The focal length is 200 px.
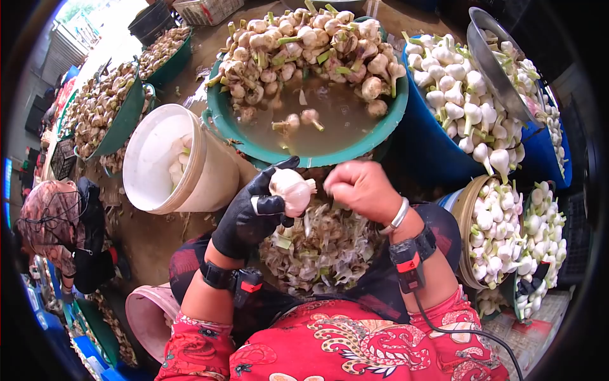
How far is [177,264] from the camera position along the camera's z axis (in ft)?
0.91

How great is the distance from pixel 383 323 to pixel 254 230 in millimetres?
239

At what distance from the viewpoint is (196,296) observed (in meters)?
0.23

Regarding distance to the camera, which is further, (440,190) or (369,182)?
(440,190)

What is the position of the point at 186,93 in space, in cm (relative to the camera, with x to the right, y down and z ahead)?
(-65.2, -50.0, 85.9)

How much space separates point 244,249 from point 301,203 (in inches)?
4.42

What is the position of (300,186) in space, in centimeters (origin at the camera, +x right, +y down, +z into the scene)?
(-0.4, 0.4, 23.9)

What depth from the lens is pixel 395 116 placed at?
1.294 ft

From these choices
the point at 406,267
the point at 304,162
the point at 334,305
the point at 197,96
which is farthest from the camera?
the point at 197,96

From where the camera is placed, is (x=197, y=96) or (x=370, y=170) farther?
(x=197, y=96)

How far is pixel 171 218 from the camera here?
2.426ft

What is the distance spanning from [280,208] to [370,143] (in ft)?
0.83

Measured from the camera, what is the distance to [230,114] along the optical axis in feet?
1.55

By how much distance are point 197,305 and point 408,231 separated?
320 mm

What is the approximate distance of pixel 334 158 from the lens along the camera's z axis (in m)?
0.40

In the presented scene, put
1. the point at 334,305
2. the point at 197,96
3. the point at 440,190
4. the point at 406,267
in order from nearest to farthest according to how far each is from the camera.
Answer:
the point at 406,267
the point at 334,305
the point at 440,190
the point at 197,96

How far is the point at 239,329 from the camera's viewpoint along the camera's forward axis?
0.27 m

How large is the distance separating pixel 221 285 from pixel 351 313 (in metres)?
0.22

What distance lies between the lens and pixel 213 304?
0.23 metres

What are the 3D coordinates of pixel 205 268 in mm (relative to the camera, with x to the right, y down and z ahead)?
(-147, 127, 246)

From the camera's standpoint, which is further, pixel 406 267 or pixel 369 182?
pixel 369 182

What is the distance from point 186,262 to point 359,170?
12.94 inches

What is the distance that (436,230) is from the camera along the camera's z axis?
25.7cm
